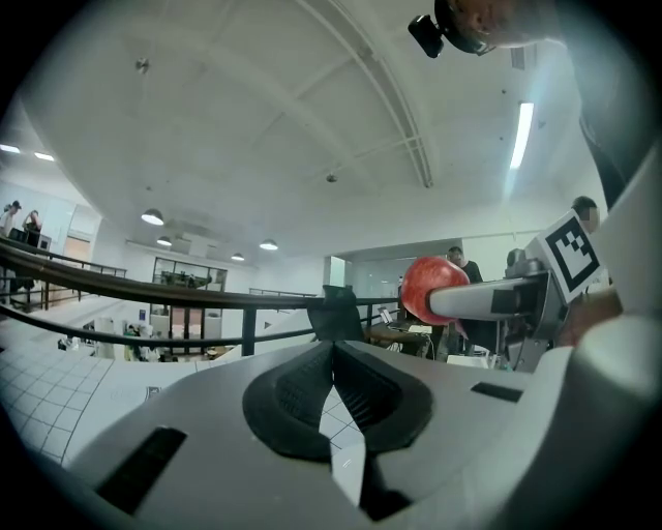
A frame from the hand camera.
What's the camera depth reading for the spot at (371, 285)?
4.77m
Which one is more in the foreground, the spot at (260, 141) or the spot at (359, 283)?
The spot at (260, 141)
What's the distance from my viewpoint to the spot at (276, 189)?
3.50m
quick q: the spot at (235, 262) farther from cam than the spot at (295, 122)?
Yes
The spot at (366, 195) — depth?
3.69m
If I drew a straight line from the spot at (235, 262) to the spot at (260, 141), how long would it be?
4.69m
